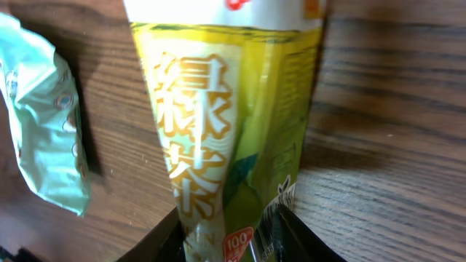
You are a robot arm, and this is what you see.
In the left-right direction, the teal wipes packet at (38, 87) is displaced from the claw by 0.104 m left.
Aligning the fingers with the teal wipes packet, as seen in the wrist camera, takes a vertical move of 0.039 m up.
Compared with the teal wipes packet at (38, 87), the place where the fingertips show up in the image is lower.
